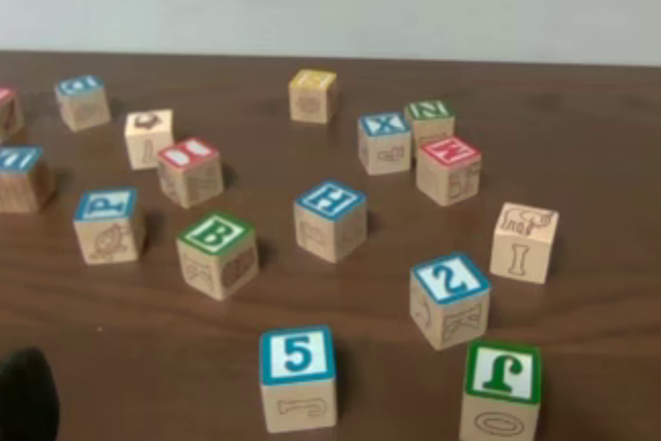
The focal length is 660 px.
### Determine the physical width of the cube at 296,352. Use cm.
Around 2.9 centimeters

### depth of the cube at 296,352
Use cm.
Around 27.7 centimeters

